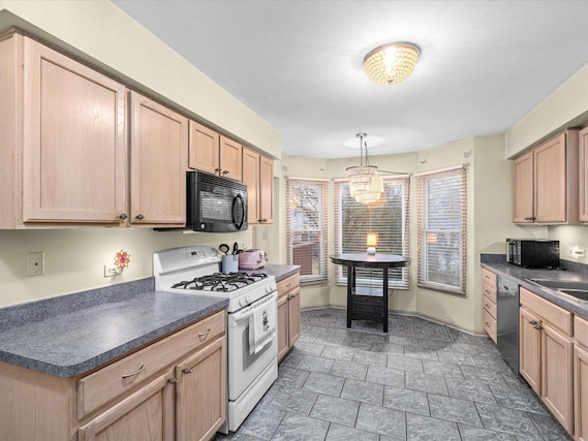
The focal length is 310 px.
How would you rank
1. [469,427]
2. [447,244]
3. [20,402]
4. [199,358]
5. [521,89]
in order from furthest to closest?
[447,244], [521,89], [469,427], [199,358], [20,402]

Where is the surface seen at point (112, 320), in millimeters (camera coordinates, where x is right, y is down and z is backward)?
(-898, 494, -1502)

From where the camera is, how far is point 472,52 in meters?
2.04

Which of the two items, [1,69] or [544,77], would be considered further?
[544,77]

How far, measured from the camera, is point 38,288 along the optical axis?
1.51 metres

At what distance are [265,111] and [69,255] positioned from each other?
6.91ft

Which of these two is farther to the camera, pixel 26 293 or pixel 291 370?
pixel 291 370

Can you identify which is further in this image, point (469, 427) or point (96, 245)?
point (469, 427)

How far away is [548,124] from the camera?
2.82m

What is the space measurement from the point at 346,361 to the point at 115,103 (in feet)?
9.53

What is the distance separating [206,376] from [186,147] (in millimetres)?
1480

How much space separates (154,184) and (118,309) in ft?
2.44

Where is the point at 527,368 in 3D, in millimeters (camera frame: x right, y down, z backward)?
(1849, 1175, -2565)

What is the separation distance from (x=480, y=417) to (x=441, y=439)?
44cm

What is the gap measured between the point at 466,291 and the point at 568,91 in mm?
2467

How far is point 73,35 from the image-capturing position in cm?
137

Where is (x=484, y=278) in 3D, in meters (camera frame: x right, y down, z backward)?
(2.23, 0.68, -3.78)

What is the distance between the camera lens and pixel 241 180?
2.92 m

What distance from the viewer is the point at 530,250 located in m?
3.27

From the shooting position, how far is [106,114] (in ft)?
5.06

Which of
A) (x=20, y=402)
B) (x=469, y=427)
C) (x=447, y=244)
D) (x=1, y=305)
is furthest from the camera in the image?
(x=447, y=244)

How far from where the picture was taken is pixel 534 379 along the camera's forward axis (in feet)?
7.94

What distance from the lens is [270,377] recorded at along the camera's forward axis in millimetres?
2574
